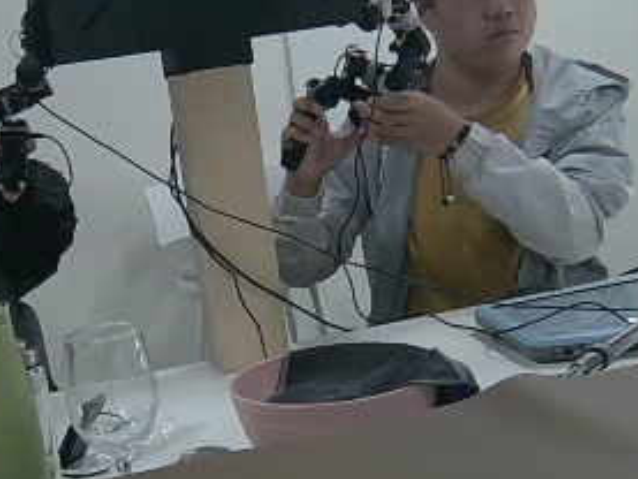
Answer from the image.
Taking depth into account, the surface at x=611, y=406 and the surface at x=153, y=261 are 2.0 metres apart.
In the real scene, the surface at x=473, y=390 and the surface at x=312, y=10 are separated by 0.6 metres, point to point.
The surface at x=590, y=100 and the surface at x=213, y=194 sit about 0.7 metres from each other.
